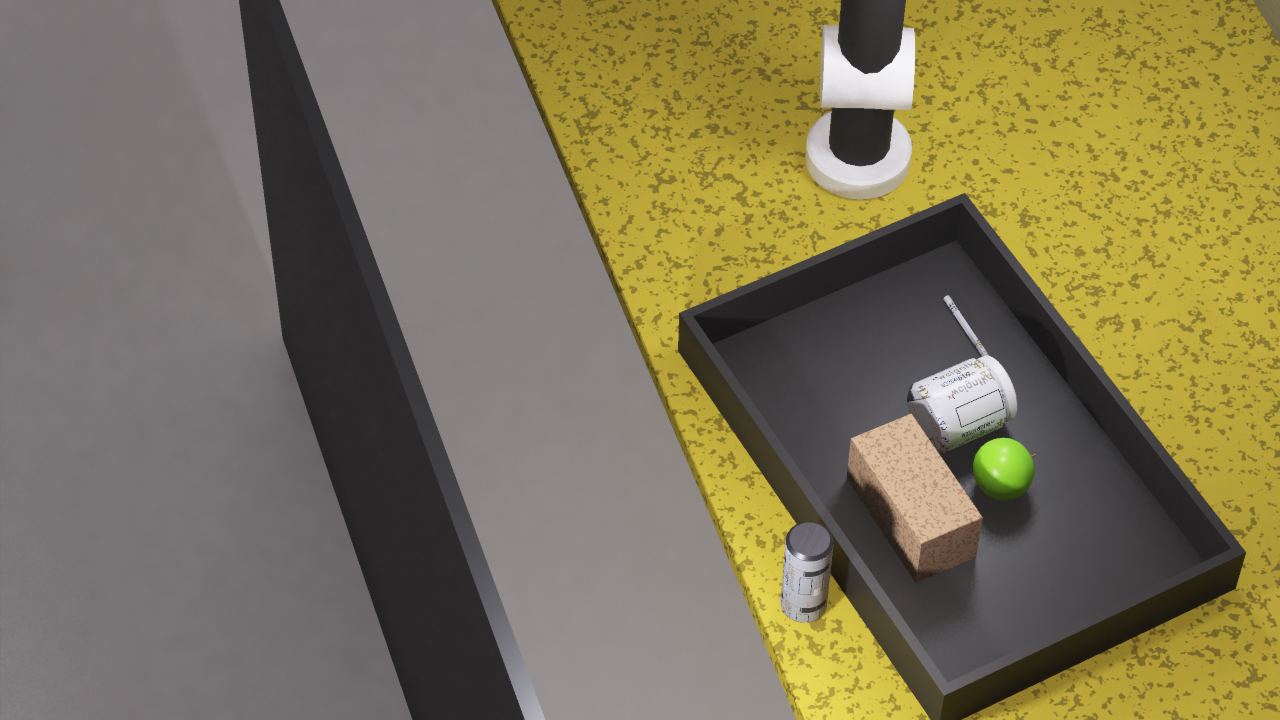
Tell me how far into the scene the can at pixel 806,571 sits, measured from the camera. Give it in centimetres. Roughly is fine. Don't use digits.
three hundred fifty-two centimetres
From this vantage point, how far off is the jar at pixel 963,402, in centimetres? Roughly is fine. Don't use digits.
three hundred seventy centimetres
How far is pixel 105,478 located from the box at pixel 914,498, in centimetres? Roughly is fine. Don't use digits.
one hundred forty-three centimetres
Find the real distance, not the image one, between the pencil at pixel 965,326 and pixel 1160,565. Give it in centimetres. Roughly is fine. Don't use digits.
forty centimetres
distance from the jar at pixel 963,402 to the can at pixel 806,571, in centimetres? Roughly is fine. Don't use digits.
thirty-two centimetres
